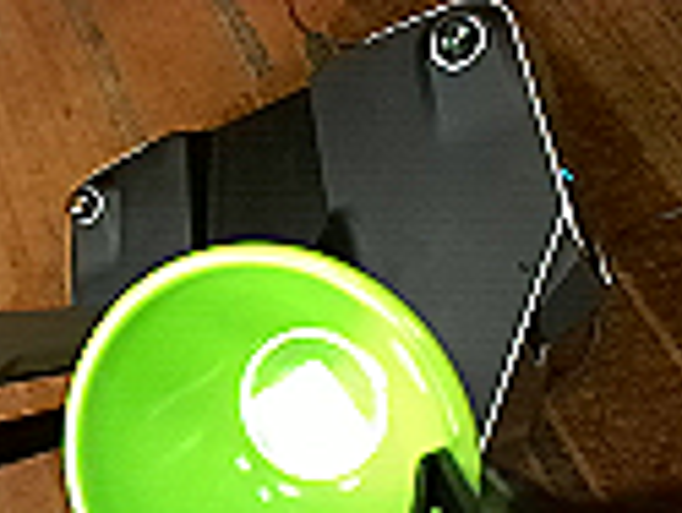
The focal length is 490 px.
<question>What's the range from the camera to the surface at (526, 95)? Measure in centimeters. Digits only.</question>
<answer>42.8</answer>
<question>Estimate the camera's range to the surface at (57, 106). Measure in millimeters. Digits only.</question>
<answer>1181</answer>
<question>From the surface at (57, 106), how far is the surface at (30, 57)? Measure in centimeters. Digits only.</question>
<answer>16.9</answer>
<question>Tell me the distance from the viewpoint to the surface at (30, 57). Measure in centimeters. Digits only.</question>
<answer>123.7</answer>
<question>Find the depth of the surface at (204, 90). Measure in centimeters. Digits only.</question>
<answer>99.2</answer>
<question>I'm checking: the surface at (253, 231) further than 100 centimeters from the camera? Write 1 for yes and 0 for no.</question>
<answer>0</answer>
